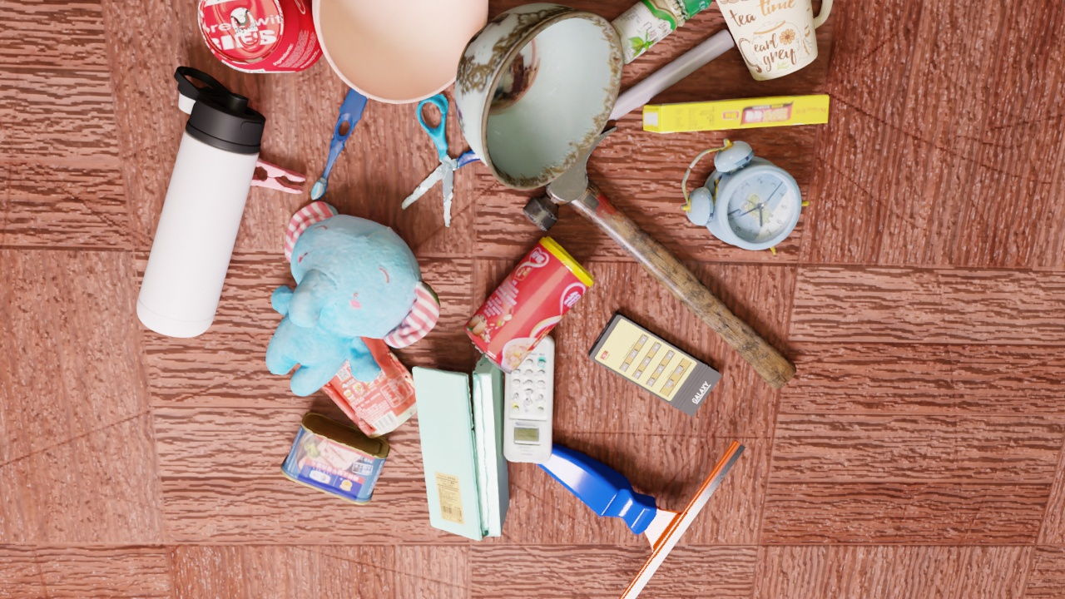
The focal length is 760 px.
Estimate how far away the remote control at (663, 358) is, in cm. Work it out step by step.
Opposite edges: (601, 333), (707, 396)
Real size parallel to the image plane ≈ 12.9 cm
Size in pixels = √((707 - 601)² + (396 - 333)²) = 123 px
Distance from the camera = focal length · real size / size in pixels = 760 · 12.9 / 123 = 79.7 cm
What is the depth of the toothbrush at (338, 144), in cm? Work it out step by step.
Opposite edges: (360, 94), (311, 198)
Real size parallel to the image plane ≈ 10.8 cm
Size in pixels = √((360 - 311)² + (198 - 94)²) = 115 px
Distance from the camera = focal length · real size / size in pixels = 760 · 10.8 / 115 = 71.4 cm
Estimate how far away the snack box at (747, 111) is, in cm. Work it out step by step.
Opposite edges: (642, 120), (828, 108)
Real size parallel to the image plane ≈ 17.1 cm
Size in pixels = √((828 - 642)² + (120 - 108)²) = 186 px
Distance from the camera = focal length · real size / size in pixels = 760 · 17.1 / 186 = 69.9 cm
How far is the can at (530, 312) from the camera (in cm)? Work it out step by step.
Opposite edges: (571, 256), (484, 354)
Real size parallel to the image plane ≈ 12.7 cm
Size in pixels = √((571 - 484)² + (354 - 256)²) = 131 px
Distance from the camera = focal length · real size / size in pixels = 760 · 12.7 / 131 = 73.7 cm
